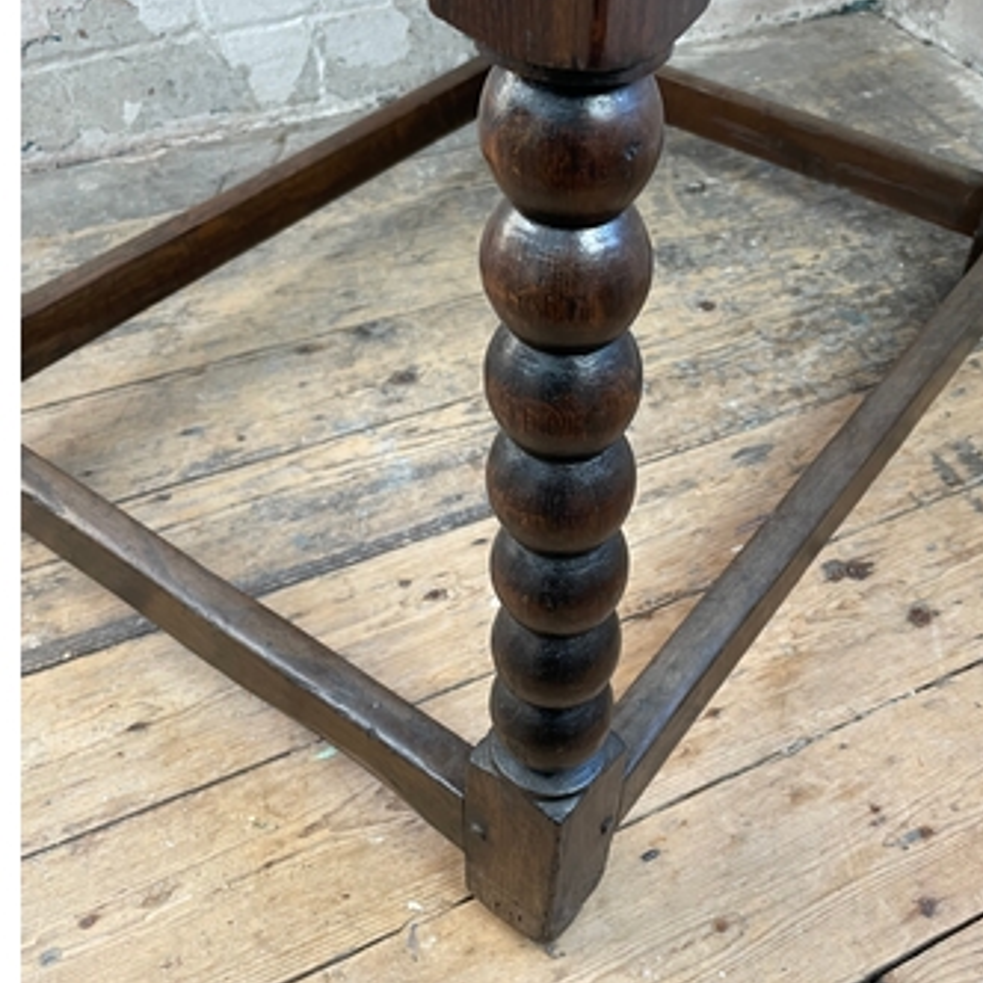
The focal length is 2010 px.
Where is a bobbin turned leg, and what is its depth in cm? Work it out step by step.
Pixel: (558, 475)
Edge pixels: (540, 931), (575, 90)
Apparent size = sqrt((575 - 540)^2 + (931 - 90)^2) = 842 px
Real size: about 44.7 cm
Depth = focal length * real size / apparent size = 2010 * 44.7 / 842 = 106.7 cm
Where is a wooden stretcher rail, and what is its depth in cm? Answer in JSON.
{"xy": [809, 513], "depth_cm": 141.8}
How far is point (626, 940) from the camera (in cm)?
129.4
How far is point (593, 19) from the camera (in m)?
0.941
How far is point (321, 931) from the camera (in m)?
1.293
